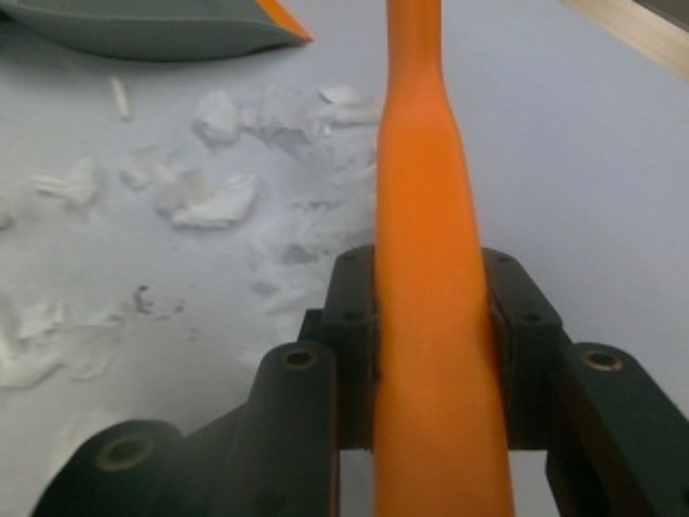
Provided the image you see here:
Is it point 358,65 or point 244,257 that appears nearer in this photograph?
point 244,257

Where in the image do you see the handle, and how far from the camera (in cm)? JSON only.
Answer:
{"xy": [427, 216], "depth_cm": 8.5}

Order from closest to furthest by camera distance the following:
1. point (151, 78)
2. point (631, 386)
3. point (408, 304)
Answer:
1. point (631, 386)
2. point (408, 304)
3. point (151, 78)

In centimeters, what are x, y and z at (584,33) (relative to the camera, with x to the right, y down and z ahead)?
(15.2, -14.2, 28.2)

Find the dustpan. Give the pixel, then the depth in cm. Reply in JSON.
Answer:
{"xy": [143, 26], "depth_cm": 22.5}

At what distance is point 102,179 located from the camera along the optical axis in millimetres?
201

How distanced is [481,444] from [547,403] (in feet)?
0.041

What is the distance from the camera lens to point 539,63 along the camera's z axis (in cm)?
26.1

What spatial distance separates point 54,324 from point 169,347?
39 millimetres

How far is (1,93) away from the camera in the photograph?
0.231m

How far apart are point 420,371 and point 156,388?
4.10 inches

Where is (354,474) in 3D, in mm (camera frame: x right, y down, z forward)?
(3, 60, 131)

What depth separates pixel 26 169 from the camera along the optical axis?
0.204 meters

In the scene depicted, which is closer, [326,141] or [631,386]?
[631,386]

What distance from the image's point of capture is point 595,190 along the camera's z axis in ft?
0.668

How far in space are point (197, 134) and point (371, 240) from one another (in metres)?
0.098

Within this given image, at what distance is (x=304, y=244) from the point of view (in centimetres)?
18.3

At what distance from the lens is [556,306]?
16.9 centimetres

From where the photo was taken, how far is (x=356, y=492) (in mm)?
131
